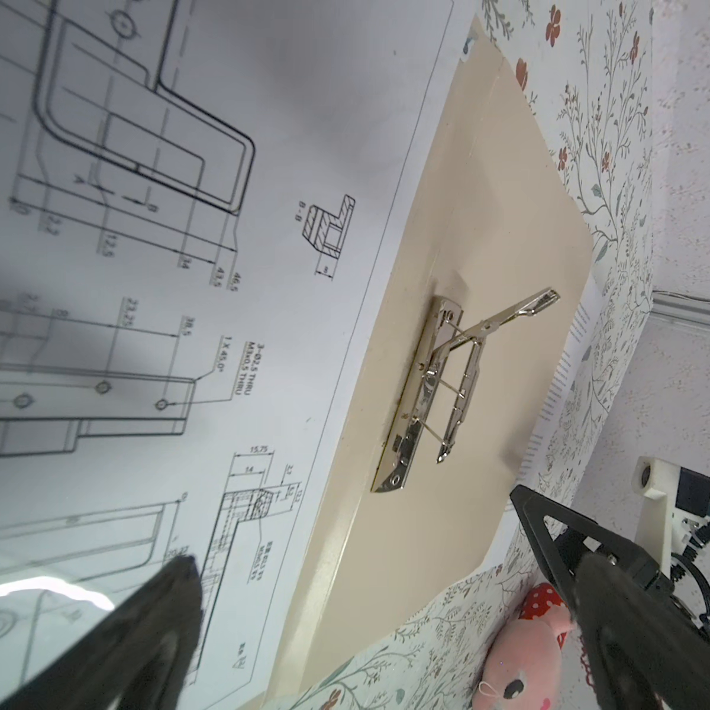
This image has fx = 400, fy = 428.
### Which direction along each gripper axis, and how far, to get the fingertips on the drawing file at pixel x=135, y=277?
left: 2.5 inches / up: 2.3 inches / forward: 1.4 inches

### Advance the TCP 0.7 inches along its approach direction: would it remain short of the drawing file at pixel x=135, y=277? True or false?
true

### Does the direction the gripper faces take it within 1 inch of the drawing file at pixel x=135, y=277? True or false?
false

